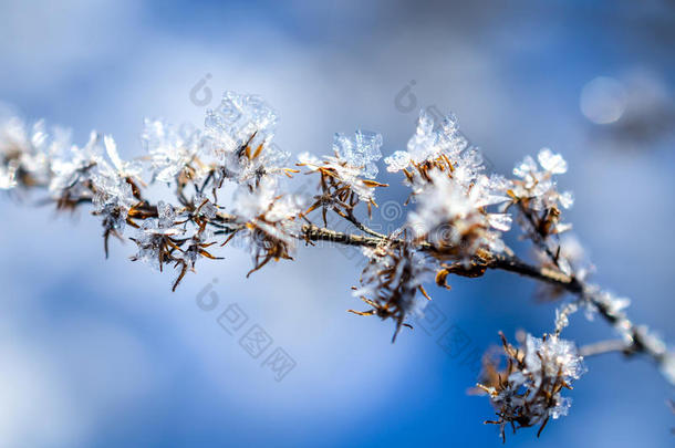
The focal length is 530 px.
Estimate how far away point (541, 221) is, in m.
0.052
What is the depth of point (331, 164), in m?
0.053
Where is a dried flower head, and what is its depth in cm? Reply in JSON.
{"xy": [531, 382], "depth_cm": 5.2}
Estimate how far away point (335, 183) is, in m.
0.053
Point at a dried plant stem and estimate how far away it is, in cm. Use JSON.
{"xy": [530, 271], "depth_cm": 5.0}
